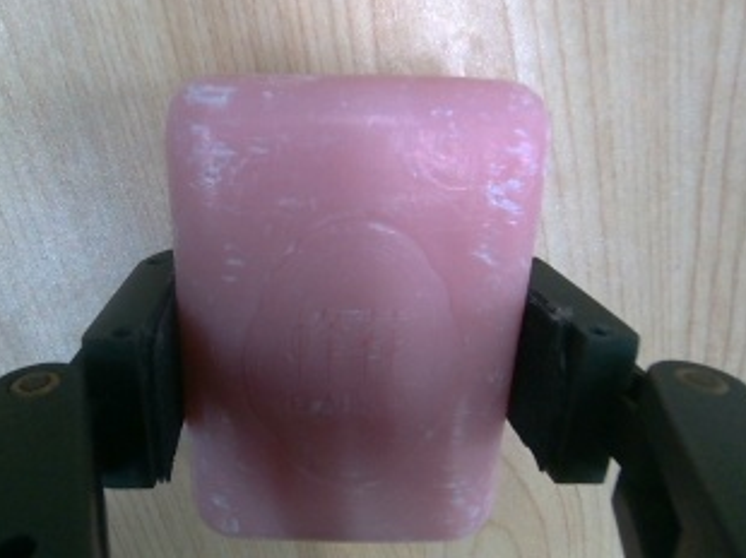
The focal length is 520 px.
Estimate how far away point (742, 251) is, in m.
0.103
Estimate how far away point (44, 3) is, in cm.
8.8
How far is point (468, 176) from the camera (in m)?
0.071
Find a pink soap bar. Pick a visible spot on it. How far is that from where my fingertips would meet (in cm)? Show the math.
Where the fingertips would meet: at (348, 309), depth ≈ 11.2 cm
Pink soap bar: at (352, 306), depth ≈ 7.7 cm
Ahead = object depth − fingertip depth = 7.7 − 11.2 = -3.5 cm
Right of the fingertips ≈ -0.2 cm
Down from the fingertips ≈ -0.3 cm
Straight-line distance = √(ahead² + right² + down²) = √((-3.5)² + (-0.2)² + (-0.3)²) = 3.5 cm
